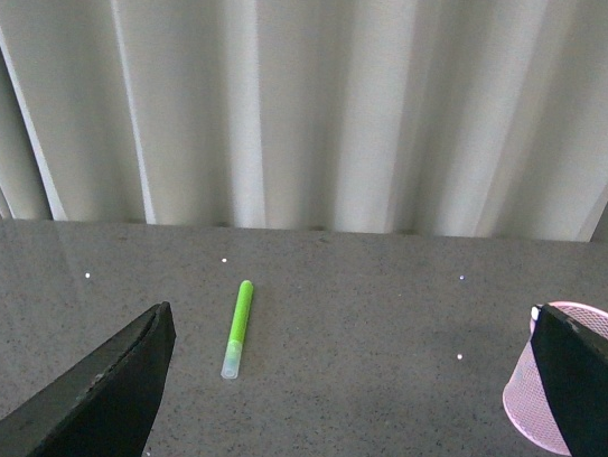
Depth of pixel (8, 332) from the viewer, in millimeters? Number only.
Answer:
469
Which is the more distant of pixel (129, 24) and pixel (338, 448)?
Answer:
pixel (129, 24)
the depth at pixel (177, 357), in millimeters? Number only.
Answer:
448
